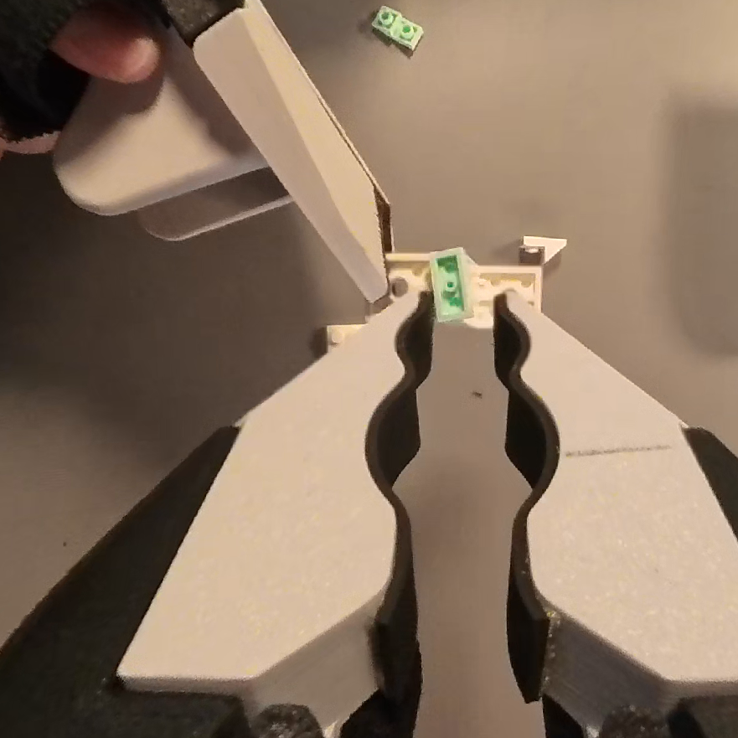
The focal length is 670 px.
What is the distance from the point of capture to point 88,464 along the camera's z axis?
0.262m

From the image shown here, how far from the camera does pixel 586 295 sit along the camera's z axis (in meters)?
0.249

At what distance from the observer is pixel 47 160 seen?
257 mm

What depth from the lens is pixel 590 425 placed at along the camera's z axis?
0.302 ft

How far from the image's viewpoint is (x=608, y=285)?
248 millimetres

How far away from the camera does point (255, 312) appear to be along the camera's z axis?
256 millimetres

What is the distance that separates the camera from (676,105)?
243mm
